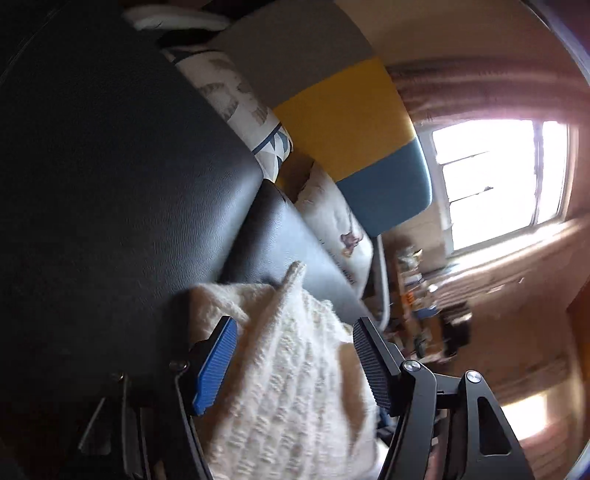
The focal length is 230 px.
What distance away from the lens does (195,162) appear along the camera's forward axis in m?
0.21

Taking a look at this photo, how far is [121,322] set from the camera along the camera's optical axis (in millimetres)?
116

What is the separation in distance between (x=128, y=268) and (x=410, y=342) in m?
1.97

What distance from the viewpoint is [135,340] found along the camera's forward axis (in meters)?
0.12

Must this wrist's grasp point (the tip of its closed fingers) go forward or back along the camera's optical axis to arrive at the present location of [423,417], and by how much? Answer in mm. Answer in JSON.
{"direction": "back", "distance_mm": 83}

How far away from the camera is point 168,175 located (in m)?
0.18

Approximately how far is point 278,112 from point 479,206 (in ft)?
4.83

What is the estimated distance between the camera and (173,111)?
0.19 m

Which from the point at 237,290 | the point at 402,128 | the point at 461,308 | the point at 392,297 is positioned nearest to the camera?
the point at 237,290

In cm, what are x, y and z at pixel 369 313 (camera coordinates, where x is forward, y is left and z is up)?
(59.2, -20.6, -14.9)

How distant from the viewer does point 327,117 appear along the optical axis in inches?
26.80

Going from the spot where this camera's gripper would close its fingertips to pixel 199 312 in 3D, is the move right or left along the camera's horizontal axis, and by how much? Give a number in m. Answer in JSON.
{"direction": "left", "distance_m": 0.070}

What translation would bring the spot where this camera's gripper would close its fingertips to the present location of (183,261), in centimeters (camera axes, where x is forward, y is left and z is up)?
(4.4, 9.3, 3.3)

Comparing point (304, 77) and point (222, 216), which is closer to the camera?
point (222, 216)

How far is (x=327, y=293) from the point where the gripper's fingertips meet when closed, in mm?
271

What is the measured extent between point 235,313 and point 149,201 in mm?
117

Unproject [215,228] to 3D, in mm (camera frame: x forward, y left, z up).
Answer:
(215, 78, 30)

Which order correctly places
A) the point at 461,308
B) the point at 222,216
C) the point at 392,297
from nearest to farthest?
1. the point at 222,216
2. the point at 392,297
3. the point at 461,308

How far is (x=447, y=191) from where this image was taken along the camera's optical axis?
3.751 feet

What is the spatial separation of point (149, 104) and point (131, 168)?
0.303ft

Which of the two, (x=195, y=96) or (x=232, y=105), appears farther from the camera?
(x=232, y=105)

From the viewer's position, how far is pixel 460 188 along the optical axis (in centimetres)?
113.6

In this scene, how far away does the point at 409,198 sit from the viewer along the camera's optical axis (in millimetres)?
921

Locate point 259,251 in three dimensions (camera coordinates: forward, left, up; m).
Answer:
(0.266, 0.041, 0.009)

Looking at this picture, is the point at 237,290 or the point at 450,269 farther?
the point at 450,269

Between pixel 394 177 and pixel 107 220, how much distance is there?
0.96 m

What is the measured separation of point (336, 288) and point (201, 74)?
1.875ft
